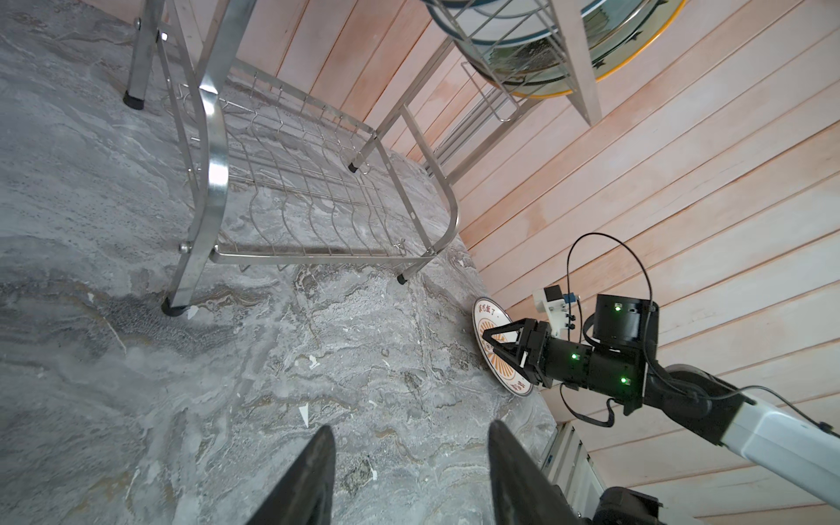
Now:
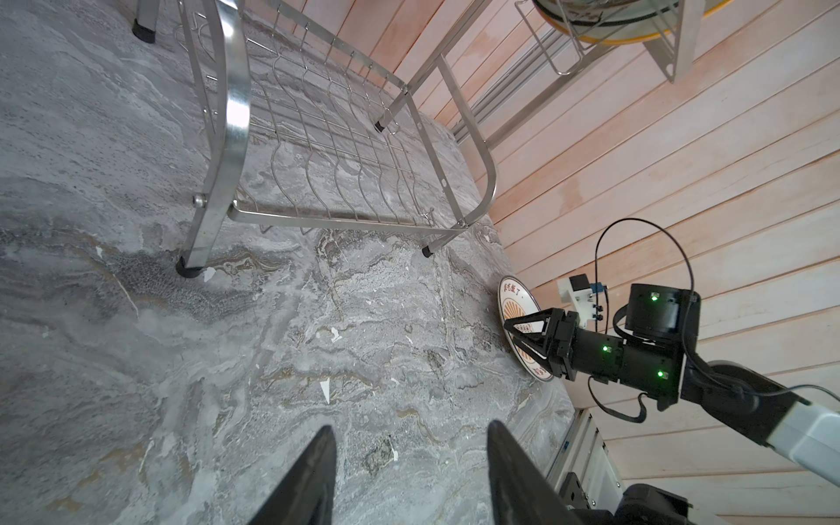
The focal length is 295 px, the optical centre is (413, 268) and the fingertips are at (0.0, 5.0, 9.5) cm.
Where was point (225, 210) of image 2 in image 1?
[208, 254]
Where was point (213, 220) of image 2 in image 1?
[197, 263]
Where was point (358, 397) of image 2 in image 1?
[337, 420]
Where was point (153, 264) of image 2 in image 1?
[140, 306]
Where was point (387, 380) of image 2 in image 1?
[365, 402]
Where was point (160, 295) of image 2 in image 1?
[147, 333]
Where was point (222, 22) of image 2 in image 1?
[203, 102]
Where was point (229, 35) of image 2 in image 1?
[210, 113]
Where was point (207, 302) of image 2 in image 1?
[190, 337]
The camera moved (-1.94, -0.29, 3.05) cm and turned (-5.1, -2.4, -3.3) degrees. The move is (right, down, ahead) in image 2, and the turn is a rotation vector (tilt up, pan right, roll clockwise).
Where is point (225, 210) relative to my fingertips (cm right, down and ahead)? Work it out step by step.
Match in image 1: (208, 254)
Lens distortion: small
Without the rotation = (208, 254) rotated by (5.1, 2.4, 3.3) degrees = (226, 217)
Shift in y = 217 - 210 = 7 px, too small to triangulate
Depth ≈ 17.6 cm
Right of the camera ≈ -11.2 cm
Down from the camera ≈ -3.3 cm
From the fingertips = (right, down, depth) - fingertips = (-11.2, -3.3, 17.6) - (0.0, 5.0, 9.5) = (-11.2, -8.3, 8.1) cm
If I closed now, would that point be between the fingertips? no
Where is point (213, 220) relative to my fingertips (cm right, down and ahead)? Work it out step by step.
Match in image 1: (197, 263)
Lens distortion: small
Without the rotation = (197, 263) rotated by (5.1, 2.4, 3.3) degrees = (215, 225)
Shift in y = 225 - 220 = 5 px, too small to triangulate
Depth ≈ 18.0 cm
Right of the camera ≈ -12.2 cm
Down from the camera ≈ -2.7 cm
From the fingertips = (right, down, depth) - fingertips = (-12.2, -2.7, 18.0) - (0.0, 5.0, 9.5) = (-12.2, -7.7, 8.5) cm
If I closed now, would that point be between the fingertips? no
